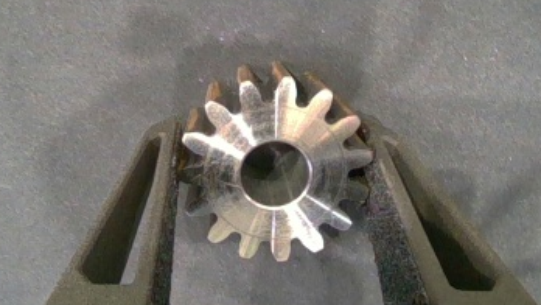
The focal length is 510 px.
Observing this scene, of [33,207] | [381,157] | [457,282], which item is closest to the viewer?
[457,282]

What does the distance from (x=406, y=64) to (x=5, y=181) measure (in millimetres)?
108

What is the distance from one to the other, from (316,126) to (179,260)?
5.8 cm

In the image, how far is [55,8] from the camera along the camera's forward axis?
0.116 m

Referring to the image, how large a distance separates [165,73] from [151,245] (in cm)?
5.4

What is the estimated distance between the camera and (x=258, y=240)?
0.380 feet

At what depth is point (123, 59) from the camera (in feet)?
0.397

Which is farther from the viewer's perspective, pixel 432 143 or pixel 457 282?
pixel 432 143

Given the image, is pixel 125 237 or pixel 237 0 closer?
pixel 125 237

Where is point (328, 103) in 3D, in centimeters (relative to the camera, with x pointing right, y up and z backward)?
(1.2, 1.1, -11.1)

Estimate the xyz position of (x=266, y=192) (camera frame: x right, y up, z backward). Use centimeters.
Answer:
(-0.1, -0.9, -11.5)

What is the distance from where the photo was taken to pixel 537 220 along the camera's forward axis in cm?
14.7

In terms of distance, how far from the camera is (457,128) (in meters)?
0.135

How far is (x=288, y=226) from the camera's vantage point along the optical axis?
11.3 centimetres

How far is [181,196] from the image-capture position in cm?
13.2

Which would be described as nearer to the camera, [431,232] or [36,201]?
[431,232]

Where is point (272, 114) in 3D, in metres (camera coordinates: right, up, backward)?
(0.000, 0.008, -0.108)

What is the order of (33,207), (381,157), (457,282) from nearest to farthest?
(457,282), (381,157), (33,207)

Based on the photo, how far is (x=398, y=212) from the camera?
0.095 metres

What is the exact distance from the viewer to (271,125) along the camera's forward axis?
4.27 inches

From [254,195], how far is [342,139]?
23mm

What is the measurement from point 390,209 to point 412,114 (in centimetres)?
4.0

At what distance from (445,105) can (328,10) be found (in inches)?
1.54
